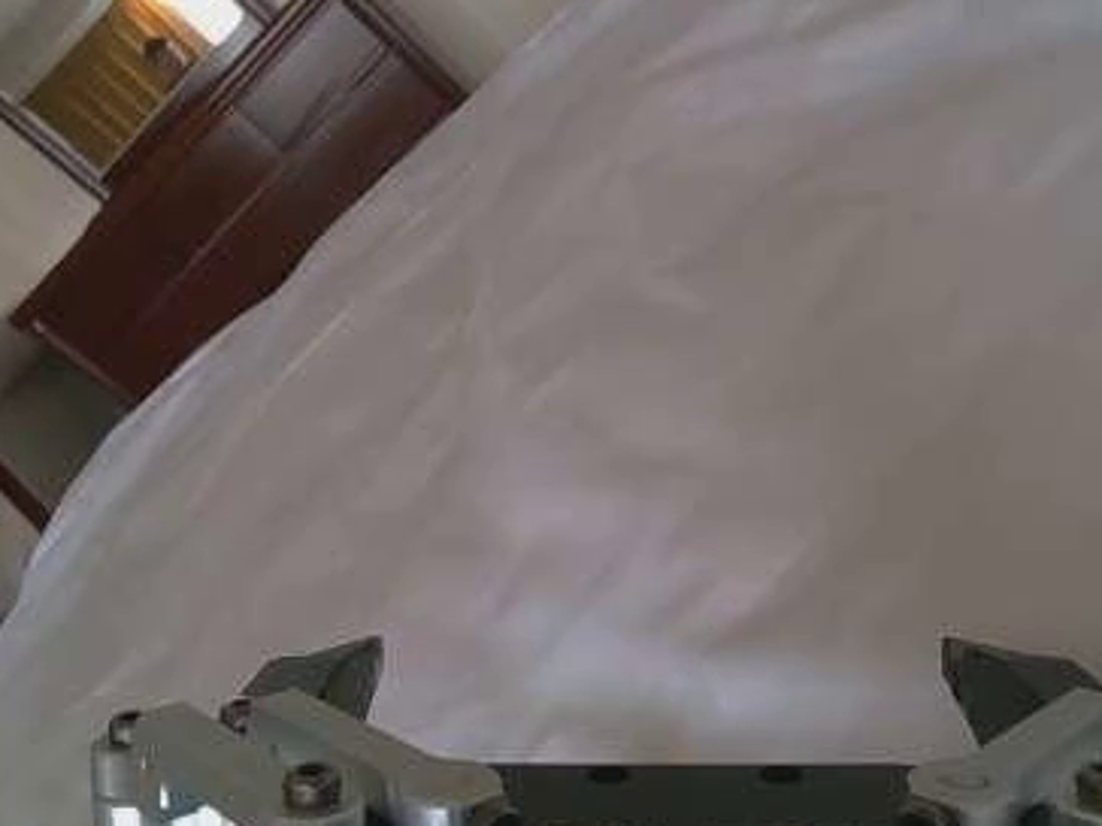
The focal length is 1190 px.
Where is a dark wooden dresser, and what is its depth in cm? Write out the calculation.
Position in the image: (273, 152)
Opposite edges: (66, 358), (398, 26)
Apparent size = sqrt((398 - 66)**2 + (358 - 26)**2) = 470 px
Physical size ~ 112.5 cm
Distance from the camera = focal length * physical size / apparent size = 1190 * 112.5 / 470 = 284.8 cm
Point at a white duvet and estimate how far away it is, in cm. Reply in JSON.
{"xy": [1039, 228], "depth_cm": 29.9}
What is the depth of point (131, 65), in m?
3.010
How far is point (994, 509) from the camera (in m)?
0.245
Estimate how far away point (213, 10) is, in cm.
299.3
